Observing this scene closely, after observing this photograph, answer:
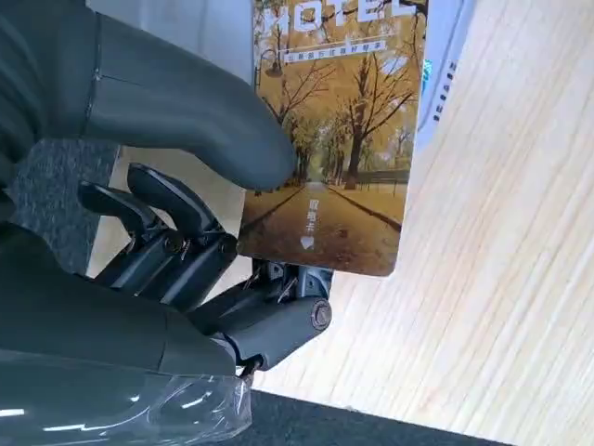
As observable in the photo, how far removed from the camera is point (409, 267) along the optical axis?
0.654 feet

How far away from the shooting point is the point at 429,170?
0.617ft

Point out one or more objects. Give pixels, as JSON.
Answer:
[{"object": "card", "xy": [334, 140]}, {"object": "sensor", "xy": [447, 55]}]

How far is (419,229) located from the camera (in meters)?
0.20

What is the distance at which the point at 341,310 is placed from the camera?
20.0 centimetres

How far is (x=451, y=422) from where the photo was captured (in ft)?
0.74
